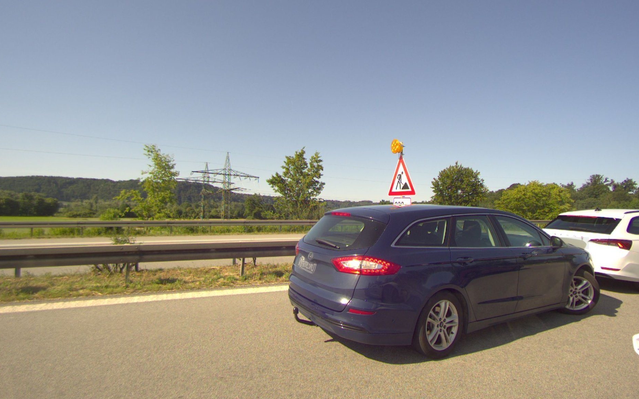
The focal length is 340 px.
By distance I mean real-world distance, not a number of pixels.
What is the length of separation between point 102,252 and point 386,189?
659 centimetres

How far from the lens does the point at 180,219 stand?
18226 mm

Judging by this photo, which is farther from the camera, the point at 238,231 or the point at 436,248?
the point at 238,231

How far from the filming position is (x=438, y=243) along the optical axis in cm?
351

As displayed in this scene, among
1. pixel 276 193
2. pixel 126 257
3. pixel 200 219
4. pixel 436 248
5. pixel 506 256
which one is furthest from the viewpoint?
pixel 276 193

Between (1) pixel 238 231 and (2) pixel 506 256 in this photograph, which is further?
(1) pixel 238 231

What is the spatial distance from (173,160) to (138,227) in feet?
16.5

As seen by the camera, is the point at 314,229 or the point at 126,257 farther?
the point at 126,257

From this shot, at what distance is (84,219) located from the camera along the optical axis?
16592 mm

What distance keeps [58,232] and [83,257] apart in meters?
13.8

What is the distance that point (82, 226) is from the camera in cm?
1933

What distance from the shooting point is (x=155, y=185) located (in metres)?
21.8

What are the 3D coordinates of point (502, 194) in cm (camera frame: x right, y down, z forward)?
(2335, -56, 4279)

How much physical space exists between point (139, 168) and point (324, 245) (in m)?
20.9

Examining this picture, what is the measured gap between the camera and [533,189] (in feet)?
131

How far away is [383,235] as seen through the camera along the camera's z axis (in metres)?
3.24

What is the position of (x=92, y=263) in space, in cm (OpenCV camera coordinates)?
(-435, 118, 651)

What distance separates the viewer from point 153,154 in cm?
2242

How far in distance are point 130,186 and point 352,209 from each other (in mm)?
21955

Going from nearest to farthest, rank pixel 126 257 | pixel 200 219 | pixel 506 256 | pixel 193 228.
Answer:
pixel 506 256 < pixel 126 257 < pixel 200 219 < pixel 193 228

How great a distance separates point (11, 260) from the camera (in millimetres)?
5075

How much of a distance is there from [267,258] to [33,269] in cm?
567

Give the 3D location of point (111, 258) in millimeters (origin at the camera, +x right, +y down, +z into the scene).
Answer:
(-3400, 929, 5542)
